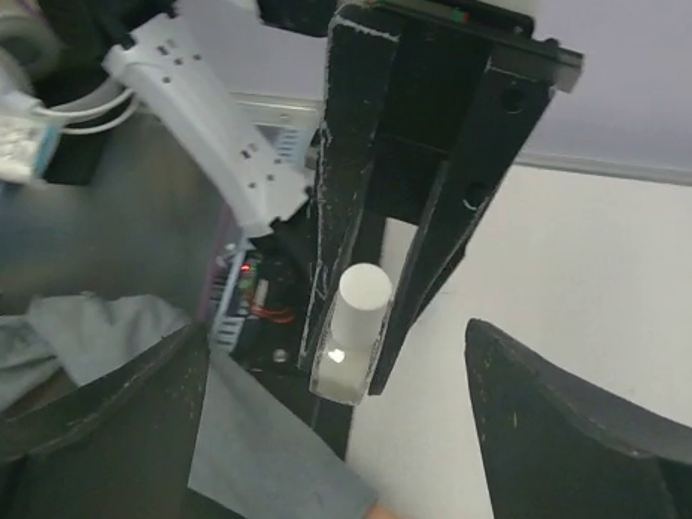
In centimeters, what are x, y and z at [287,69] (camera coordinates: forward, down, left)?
(79.9, -26.0, 8.1)

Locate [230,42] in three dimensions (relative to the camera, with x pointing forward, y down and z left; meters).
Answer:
(0.780, -0.290, 0.155)

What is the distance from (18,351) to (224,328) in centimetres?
20.3

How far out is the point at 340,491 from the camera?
0.477 meters

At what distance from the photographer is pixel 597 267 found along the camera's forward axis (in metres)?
0.669

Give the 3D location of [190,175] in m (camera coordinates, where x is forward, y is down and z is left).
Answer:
(0.747, -0.108, 0.200)

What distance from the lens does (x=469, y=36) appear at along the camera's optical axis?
0.581ft

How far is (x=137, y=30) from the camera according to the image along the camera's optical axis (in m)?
0.446

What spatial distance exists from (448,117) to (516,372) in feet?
0.380

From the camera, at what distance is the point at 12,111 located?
2.343ft

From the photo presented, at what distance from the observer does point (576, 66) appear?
0.181 metres

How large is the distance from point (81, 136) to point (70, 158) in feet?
0.121

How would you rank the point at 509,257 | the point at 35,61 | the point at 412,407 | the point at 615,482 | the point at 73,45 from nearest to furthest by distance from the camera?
the point at 615,482
the point at 73,45
the point at 412,407
the point at 509,257
the point at 35,61

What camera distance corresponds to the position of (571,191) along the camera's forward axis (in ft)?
2.413

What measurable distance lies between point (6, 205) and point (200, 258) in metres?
0.274

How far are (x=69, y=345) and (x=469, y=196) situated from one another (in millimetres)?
477

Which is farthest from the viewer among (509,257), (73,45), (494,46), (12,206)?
(12,206)

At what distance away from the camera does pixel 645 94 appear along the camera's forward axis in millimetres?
730

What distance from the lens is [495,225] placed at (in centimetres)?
70.6

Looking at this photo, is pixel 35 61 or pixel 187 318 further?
pixel 35 61

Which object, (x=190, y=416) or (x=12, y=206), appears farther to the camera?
(x=12, y=206)

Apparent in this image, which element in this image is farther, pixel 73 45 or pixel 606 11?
pixel 606 11

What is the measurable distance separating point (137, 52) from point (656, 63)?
1.935ft
